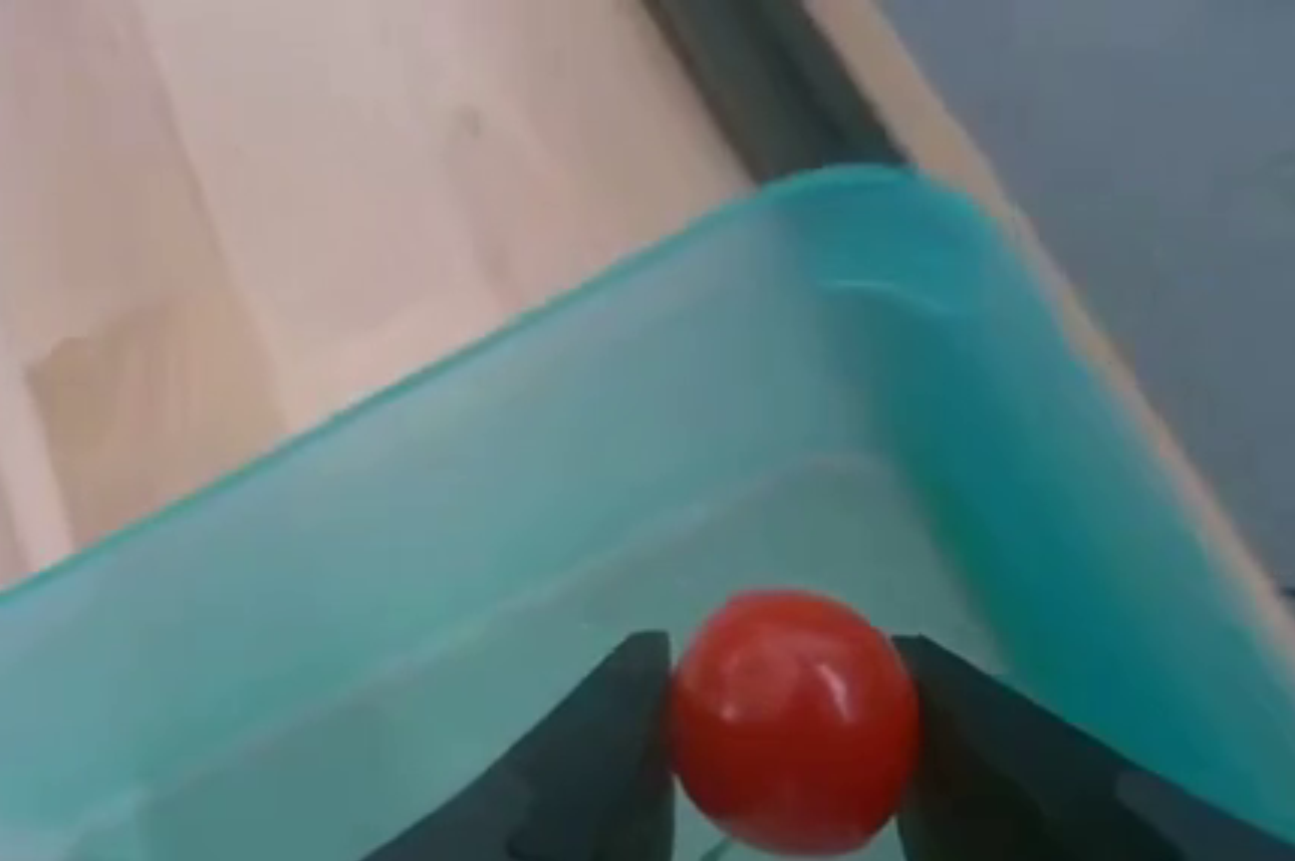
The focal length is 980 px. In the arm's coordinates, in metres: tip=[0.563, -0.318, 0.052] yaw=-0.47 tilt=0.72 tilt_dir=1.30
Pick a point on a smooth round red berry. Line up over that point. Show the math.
Smooth round red berry: at (796, 718)
Going straight down, the gripper lands at: (767, 708)
Offset right in the picture ≈ 0.005 m
Offset up in the picture ≈ -0.004 m
Picture right, in the arm's axes = (cos(yaw), sin(yaw)) = (cos(-0.47), sin(-0.47)) = (0.892, -0.453)
Picture up, in the arm's axes = (-sin(yaw), cos(yaw)) = (0.453, 0.892)
Move = offset right * picture right + offset up * picture up = 0.005 * (0.892, -0.453) + (-0.004) * (0.453, 0.892) = (0.003, -0.006) m
Target = tip + move = (0.563, -0.318) + (0.003, -0.006) = (0.566, -0.324) m
Distance to move = sqrt(0.003^2 + (-0.006)^2) = 0.007 m
Lined up already (within 0.02 m)? 0.007 < 0.02, so yes
